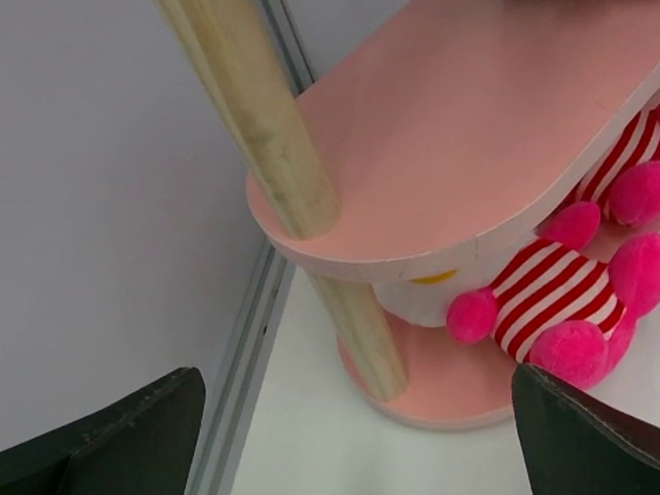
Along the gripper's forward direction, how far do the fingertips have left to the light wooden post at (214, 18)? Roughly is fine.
About 0.10 metres
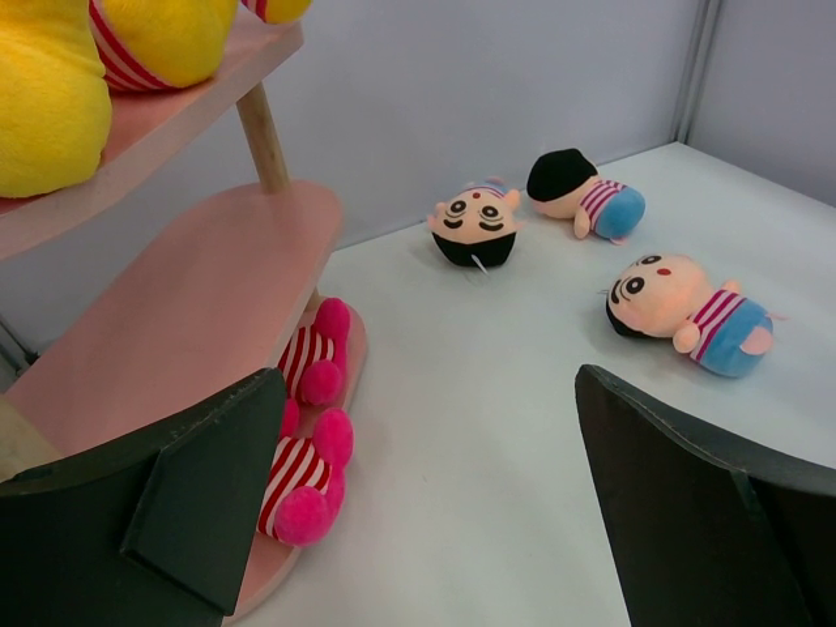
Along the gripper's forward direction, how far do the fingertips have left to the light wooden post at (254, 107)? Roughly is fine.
About 0.38 metres
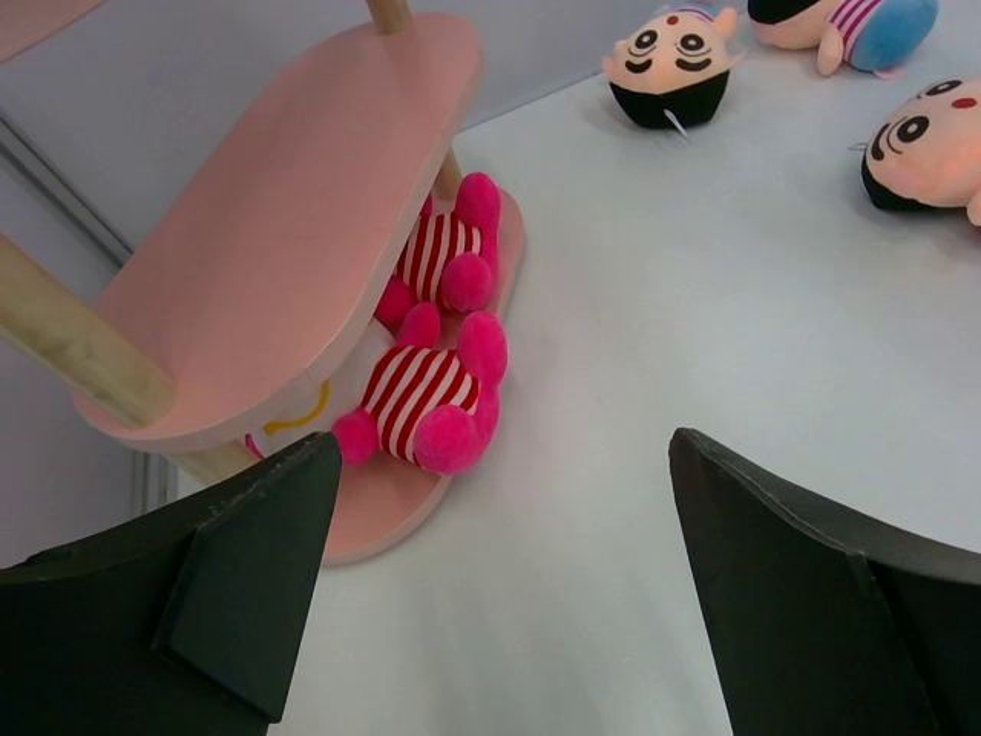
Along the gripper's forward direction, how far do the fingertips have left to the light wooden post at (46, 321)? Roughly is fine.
About 0.08 metres
